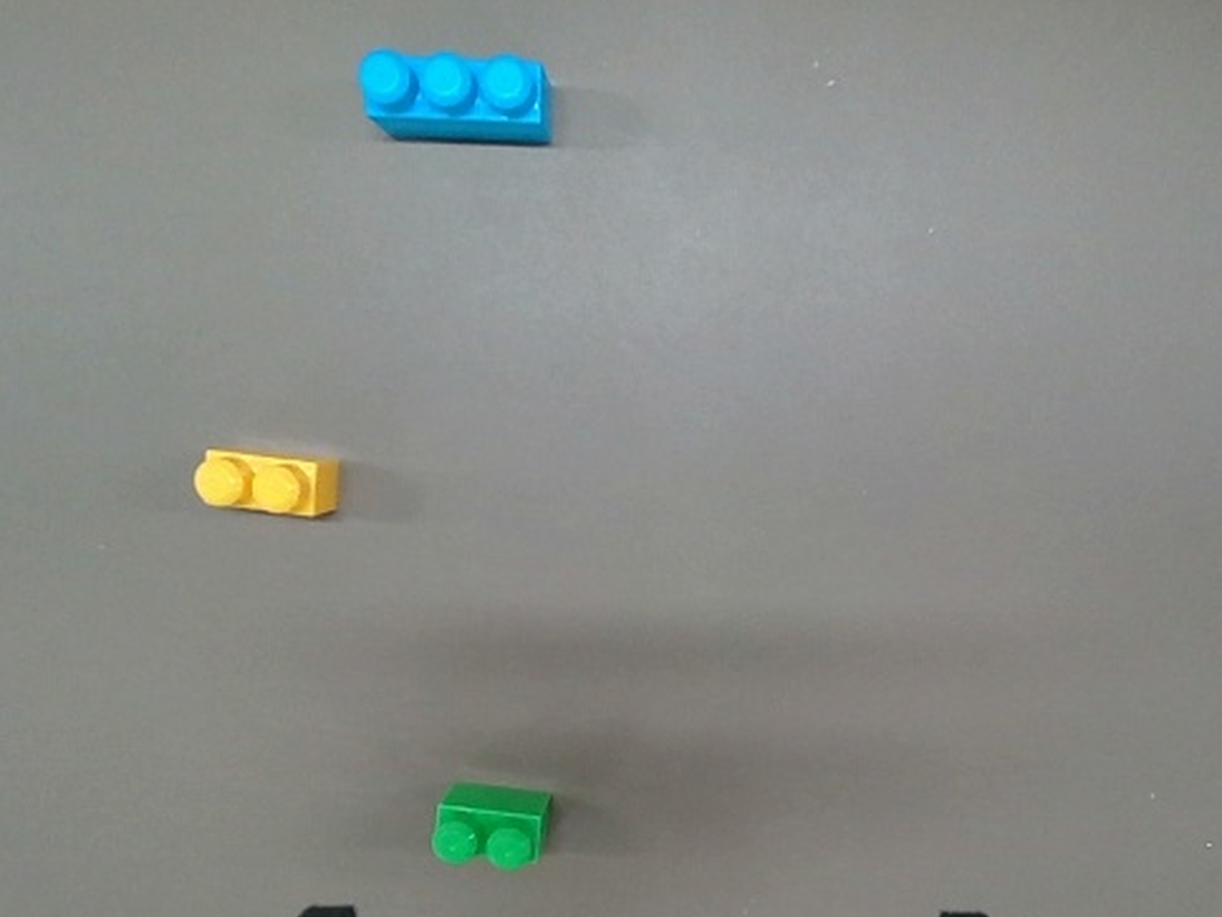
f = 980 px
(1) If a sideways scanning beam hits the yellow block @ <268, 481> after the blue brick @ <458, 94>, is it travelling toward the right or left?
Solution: left
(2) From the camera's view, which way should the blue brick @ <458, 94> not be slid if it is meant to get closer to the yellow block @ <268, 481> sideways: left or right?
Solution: right
